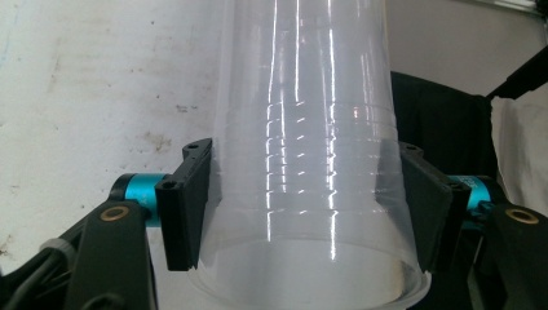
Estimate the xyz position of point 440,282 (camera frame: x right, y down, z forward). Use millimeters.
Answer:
(190, 146, 315)

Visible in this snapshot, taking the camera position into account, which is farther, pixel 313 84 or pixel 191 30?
pixel 191 30

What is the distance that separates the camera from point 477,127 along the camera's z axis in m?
0.371

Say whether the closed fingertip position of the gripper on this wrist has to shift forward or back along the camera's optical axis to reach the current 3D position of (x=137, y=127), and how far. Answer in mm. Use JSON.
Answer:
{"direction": "forward", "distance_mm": 96}

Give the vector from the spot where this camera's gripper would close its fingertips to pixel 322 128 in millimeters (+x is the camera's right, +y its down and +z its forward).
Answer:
(3, -14, -34)

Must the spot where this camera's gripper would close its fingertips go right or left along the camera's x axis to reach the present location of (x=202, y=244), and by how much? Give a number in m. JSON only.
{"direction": "left", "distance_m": 0.032}

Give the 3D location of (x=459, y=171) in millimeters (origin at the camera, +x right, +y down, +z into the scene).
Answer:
(234, 21, 347)

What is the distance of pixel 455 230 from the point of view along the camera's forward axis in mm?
74

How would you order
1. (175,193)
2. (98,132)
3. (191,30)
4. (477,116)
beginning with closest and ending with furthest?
(175,193), (98,132), (191,30), (477,116)

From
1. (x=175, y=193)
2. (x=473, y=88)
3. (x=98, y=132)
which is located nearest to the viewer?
(x=175, y=193)

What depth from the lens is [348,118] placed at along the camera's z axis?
80 mm

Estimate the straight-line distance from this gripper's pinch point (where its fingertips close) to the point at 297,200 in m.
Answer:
0.038

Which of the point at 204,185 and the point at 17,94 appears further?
the point at 17,94

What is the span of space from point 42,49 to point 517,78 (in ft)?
2.128

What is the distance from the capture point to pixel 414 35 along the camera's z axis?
1005mm

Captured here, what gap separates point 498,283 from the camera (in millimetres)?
64

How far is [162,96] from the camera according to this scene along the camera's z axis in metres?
0.218

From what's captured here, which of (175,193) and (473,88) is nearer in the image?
(175,193)

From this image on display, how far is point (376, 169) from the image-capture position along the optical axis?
3.18 inches

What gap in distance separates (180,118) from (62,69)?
10.0 centimetres

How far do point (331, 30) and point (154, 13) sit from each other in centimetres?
21.3

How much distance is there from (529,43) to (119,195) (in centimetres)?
148.3

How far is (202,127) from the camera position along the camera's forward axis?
0.703 feet

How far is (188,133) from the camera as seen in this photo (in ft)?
0.694

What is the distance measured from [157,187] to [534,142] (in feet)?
1.378

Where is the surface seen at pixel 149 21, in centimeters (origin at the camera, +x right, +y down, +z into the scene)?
(-10.5, -11.3, 23.6)

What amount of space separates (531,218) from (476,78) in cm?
115.5
